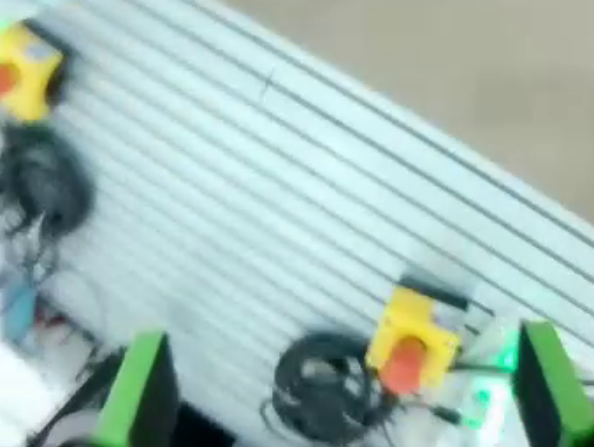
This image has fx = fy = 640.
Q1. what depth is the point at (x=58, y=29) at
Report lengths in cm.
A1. ~63.6 cm

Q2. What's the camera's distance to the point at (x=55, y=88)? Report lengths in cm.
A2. ~65.6 cm

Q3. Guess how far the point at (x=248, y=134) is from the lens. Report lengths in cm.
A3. ~60.4 cm

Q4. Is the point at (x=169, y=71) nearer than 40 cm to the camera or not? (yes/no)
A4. No

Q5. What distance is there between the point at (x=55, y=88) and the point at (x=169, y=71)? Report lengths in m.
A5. ~0.151 m

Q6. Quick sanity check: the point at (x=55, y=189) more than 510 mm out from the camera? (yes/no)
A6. Yes

